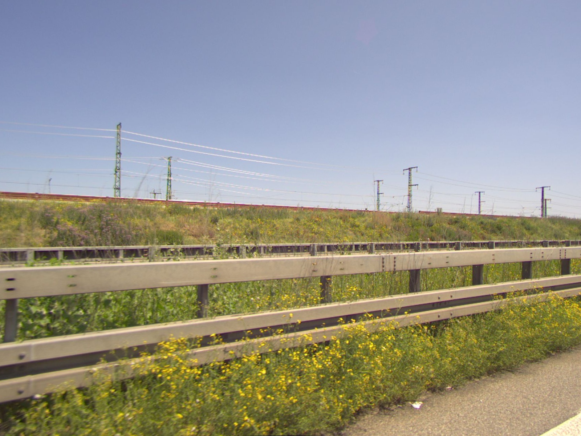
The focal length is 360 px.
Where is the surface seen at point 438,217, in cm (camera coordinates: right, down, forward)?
(1819, -7, 4423)

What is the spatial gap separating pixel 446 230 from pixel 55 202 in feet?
126

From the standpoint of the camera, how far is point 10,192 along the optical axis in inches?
1059

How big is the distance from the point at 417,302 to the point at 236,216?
27.6 meters

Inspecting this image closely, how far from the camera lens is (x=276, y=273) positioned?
10.4 feet

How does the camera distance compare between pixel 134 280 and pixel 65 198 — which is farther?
pixel 65 198

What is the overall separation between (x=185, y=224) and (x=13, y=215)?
35.2 feet

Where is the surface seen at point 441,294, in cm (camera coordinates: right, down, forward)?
(171, 83, 409)

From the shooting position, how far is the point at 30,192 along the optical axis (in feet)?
90.3

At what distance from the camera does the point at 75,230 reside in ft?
73.0

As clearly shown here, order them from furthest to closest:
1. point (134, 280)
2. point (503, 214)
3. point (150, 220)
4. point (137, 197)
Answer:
point (503, 214) → point (137, 197) → point (150, 220) → point (134, 280)

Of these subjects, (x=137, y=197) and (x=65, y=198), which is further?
(x=137, y=197)

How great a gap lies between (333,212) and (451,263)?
1295 inches

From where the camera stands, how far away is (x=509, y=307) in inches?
171

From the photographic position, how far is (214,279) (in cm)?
288

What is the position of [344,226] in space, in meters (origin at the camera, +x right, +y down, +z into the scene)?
(5.24, 0.83, 35.05)

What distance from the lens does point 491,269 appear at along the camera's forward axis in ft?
24.2

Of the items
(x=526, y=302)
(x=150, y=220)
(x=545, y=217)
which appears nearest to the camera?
(x=526, y=302)

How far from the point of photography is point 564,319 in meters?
4.33

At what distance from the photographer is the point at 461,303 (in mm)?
4299

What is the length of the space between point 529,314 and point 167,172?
226 feet

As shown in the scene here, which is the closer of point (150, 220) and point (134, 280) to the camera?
point (134, 280)

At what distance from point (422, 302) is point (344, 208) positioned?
3852 centimetres
